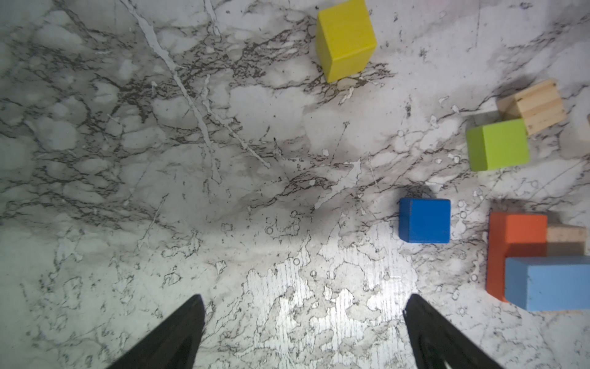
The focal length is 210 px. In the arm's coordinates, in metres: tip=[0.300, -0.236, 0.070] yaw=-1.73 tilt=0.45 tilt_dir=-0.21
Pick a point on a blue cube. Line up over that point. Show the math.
Blue cube: at (424, 220)
Going straight down, the gripper lands at: (299, 257)
Error right in the image ≈ 0.089 m
Error up in the image ≈ 0.028 m
Image right, in the arm's axes = (cos(yaw), sin(yaw)) = (cos(-1.73), sin(-1.73)) = (-0.159, -0.987)
Image up, in the arm's axes = (-sin(yaw), cos(yaw)) = (0.987, -0.159)
Move = error right · image right + error up · image up = 0.089 · (-0.159, -0.987) + 0.028 · (0.987, -0.159) = (0.013, -0.092) m
Goal = tip + move = (0.300, -0.236) + (0.013, -0.092) = (0.313, -0.328) m
Distance to move = √(0.013² + (-0.092)²) = 0.093 m
Lined up before the move (within 0.02 m)? 0.093 ≥ 0.02, so no
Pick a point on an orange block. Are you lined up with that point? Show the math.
Orange block: at (510, 236)
Going straight down, the gripper lands at: (299, 257)
Error right in the image ≈ 0.152 m
Error up in the image ≈ 0.018 m
Image right, in the arm's axes = (cos(yaw), sin(yaw)) = (cos(-1.73), sin(-1.73)) = (-0.159, -0.987)
Image up, in the arm's axes = (-sin(yaw), cos(yaw)) = (0.987, -0.159)
Move = error right · image right + error up · image up = 0.152 · (-0.159, -0.987) + 0.018 · (0.987, -0.159) = (-0.006, -0.153) m
Goal = tip + move = (0.300, -0.236) + (-0.006, -0.153) = (0.294, -0.389) m
Distance to move = √((-0.006)² + (-0.153)²) = 0.153 m
Lined up (within 0.02 m)? 0.153 ≥ 0.02, so no
